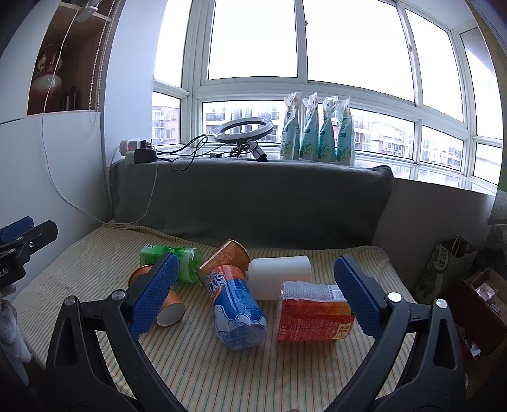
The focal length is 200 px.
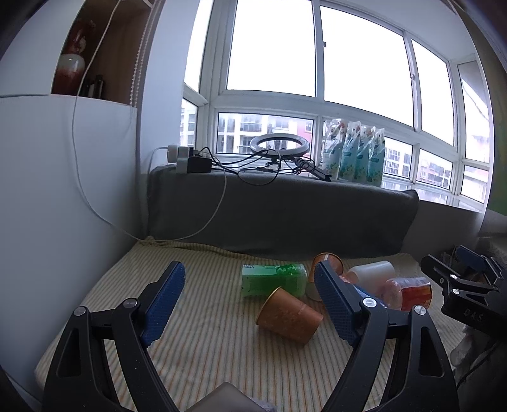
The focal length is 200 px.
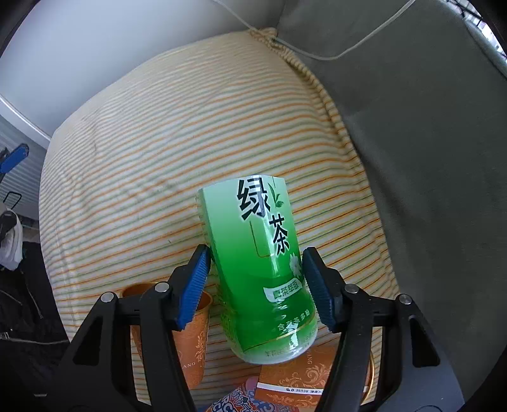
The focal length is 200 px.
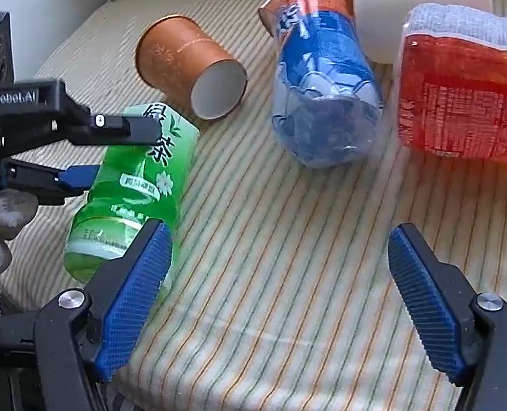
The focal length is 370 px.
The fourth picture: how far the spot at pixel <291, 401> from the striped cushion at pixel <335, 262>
7.6 cm
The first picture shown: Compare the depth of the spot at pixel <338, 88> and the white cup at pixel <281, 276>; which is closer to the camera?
The white cup at pixel <281, 276>
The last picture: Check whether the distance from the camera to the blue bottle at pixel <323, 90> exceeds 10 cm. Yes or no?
Yes
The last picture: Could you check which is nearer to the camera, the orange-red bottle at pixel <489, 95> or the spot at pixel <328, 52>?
The orange-red bottle at pixel <489, 95>
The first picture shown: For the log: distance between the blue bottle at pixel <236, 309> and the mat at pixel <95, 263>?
37.2 cm
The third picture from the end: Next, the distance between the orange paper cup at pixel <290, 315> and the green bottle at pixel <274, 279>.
8.4 cm
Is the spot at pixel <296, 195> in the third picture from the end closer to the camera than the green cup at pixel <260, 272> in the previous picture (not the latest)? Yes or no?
No
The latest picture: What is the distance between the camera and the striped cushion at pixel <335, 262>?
18.9 cm
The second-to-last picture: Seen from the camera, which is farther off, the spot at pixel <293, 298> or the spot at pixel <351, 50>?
The spot at pixel <351, 50>
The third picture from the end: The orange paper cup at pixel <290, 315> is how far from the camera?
23.8 cm
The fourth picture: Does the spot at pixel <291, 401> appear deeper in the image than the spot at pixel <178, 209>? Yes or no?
No
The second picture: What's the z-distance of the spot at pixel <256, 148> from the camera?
74.3 cm
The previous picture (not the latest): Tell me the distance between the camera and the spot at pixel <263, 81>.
21.1 cm
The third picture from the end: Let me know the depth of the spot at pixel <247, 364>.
20.1 cm
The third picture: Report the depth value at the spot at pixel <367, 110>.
16.6 cm
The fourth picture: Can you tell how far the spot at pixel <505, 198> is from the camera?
16.4 cm
